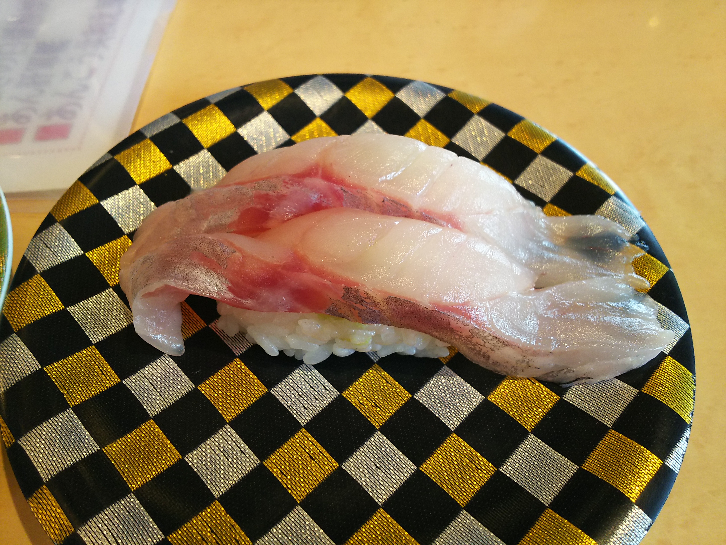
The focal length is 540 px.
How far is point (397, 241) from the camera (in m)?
0.107
